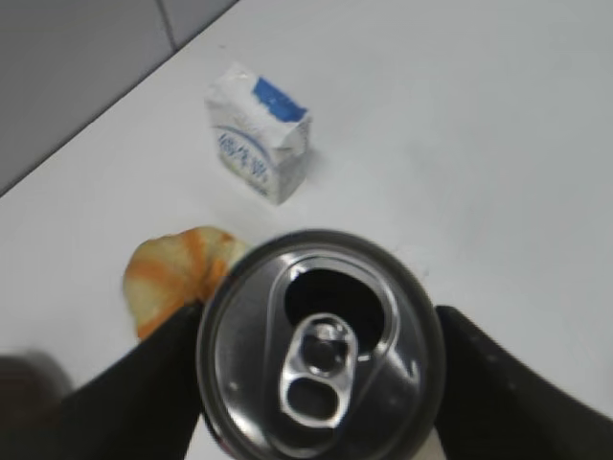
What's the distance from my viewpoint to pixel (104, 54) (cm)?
Around 38.0 centimeters.

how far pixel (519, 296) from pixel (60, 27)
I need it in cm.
Around 39.6 centimeters.

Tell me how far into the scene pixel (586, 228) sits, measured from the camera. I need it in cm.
Around 40.2 centimeters.

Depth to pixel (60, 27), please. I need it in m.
Around 0.331 meters.

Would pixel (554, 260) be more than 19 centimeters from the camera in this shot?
Yes.

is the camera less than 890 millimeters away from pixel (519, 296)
Yes.

